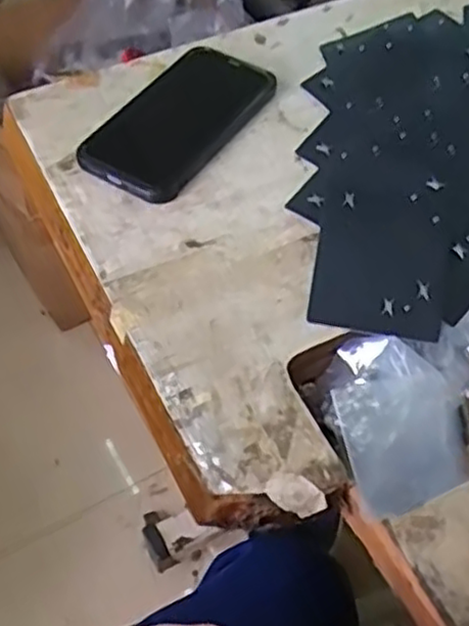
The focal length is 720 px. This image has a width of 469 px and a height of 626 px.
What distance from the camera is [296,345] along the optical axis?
16.17 inches

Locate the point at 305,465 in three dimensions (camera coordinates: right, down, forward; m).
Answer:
(0.036, 0.078, 0.368)

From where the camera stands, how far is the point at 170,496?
1.157m

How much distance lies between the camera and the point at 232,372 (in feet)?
1.306

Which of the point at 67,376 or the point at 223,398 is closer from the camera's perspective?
the point at 223,398

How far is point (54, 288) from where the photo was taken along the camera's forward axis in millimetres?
1274

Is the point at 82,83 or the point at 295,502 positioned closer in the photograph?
the point at 295,502

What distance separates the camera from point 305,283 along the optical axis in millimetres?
436

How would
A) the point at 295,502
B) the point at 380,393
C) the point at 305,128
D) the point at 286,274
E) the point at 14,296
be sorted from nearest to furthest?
the point at 295,502, the point at 380,393, the point at 286,274, the point at 305,128, the point at 14,296

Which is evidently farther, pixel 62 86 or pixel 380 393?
pixel 62 86

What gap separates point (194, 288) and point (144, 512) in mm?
802

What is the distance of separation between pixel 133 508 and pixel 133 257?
0.789m

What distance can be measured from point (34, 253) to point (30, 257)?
12mm

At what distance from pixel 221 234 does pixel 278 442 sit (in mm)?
149

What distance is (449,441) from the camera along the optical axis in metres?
0.409

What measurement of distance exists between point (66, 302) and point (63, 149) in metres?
0.824

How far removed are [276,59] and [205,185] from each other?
0.152 m

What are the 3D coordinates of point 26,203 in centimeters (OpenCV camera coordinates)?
(-32.4, -17.1, 112.0)

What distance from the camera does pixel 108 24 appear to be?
1.123 m

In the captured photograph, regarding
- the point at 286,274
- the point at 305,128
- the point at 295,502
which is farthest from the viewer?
the point at 305,128

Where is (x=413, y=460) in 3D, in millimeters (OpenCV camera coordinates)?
(95, 79, 387)

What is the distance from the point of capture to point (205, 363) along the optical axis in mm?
405

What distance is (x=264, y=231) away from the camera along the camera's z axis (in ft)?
1.526
